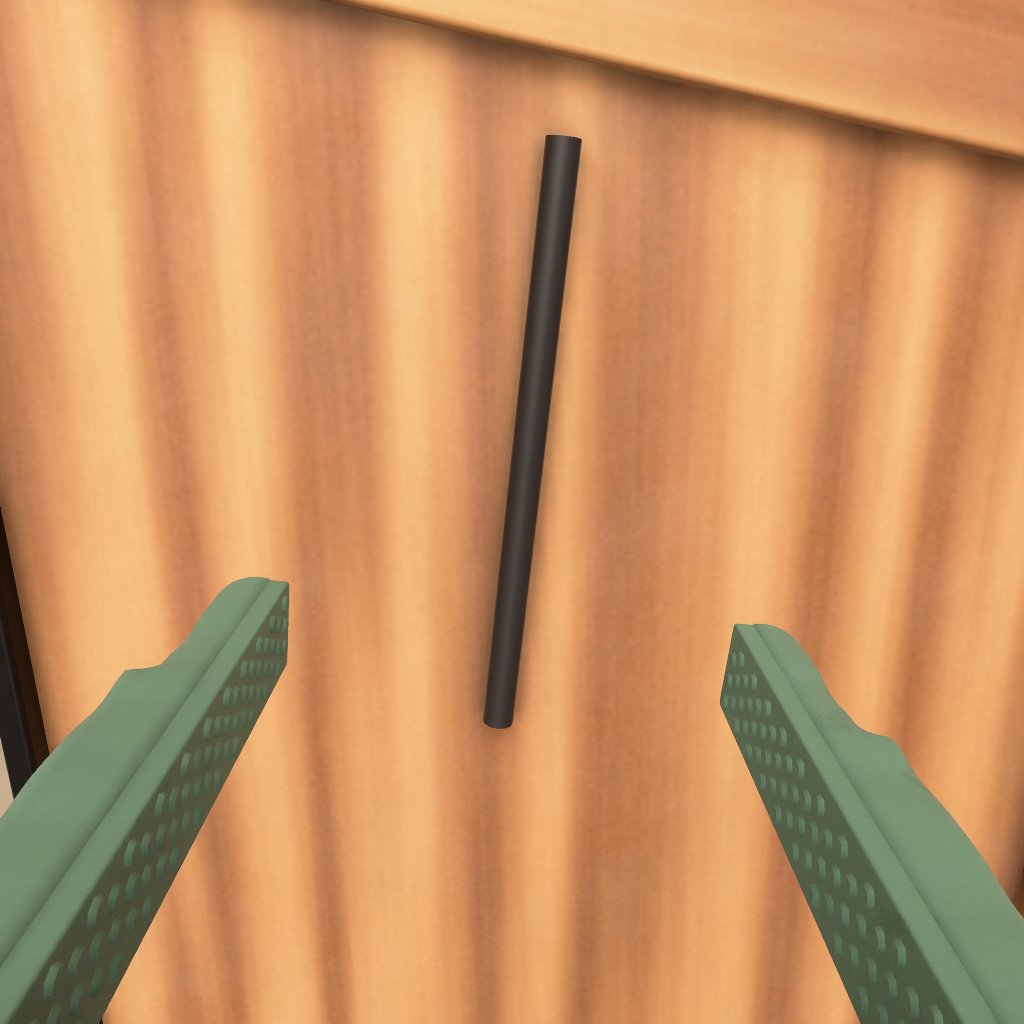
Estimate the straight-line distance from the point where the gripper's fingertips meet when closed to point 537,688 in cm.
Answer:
13.9

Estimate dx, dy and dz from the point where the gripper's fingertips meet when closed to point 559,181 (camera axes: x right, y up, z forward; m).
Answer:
(0.013, 0.114, 0.078)

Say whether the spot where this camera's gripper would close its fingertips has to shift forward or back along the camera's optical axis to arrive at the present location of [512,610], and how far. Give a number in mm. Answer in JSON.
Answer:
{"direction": "forward", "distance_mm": 115}

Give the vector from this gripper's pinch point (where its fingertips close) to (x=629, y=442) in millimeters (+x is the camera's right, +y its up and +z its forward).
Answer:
(36, 45, 109)

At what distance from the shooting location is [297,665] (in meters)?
0.298

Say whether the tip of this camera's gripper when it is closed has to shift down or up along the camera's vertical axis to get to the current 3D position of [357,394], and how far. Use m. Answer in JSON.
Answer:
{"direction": "up", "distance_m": 0.059}

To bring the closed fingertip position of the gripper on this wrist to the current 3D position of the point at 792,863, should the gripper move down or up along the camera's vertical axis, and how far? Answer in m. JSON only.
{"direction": "down", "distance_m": 0.025}

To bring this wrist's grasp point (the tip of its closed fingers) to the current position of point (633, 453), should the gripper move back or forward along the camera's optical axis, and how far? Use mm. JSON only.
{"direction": "forward", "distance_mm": 110}

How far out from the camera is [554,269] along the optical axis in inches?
9.90

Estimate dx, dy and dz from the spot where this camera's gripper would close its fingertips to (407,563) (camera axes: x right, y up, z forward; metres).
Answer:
(-0.033, 0.008, 0.121)

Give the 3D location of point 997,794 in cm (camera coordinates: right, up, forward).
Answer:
(16.9, -9.8, 31.3)

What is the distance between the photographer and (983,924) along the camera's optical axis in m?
0.093

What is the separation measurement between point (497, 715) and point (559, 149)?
0.563ft

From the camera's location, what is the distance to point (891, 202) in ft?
0.839

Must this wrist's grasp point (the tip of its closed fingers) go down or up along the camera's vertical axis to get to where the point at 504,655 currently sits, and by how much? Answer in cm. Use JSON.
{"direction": "down", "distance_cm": 2.1}

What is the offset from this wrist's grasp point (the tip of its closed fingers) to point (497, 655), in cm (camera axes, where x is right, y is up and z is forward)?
(-0.4, -2.1, 12.0)

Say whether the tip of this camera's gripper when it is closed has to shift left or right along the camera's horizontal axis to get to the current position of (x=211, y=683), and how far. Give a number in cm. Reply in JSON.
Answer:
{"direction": "left", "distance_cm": 4.1}

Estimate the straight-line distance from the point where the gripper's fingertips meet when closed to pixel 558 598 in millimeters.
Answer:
126
